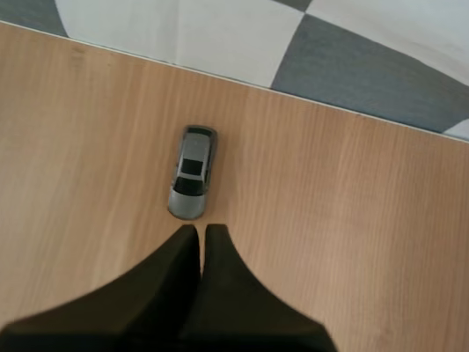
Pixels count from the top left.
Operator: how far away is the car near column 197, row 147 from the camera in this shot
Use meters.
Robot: 0.235 m
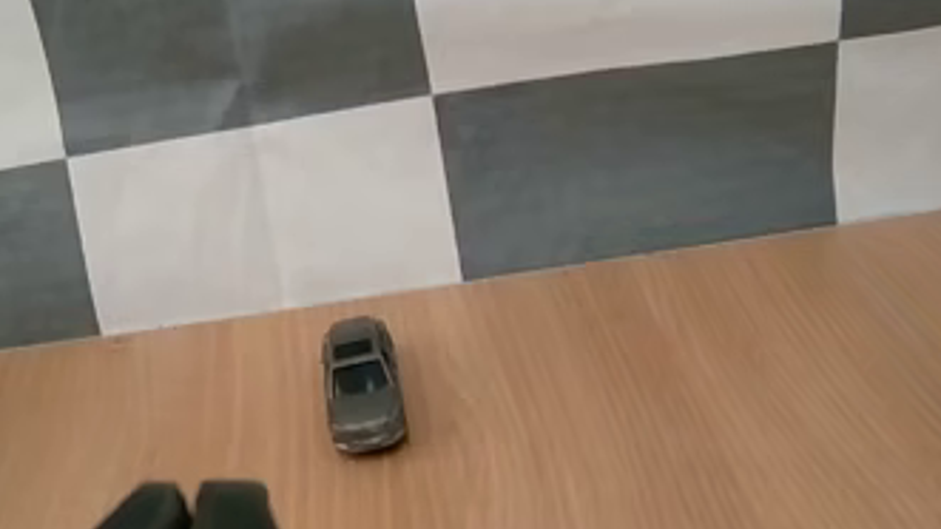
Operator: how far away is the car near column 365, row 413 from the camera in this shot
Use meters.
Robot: 0.367 m
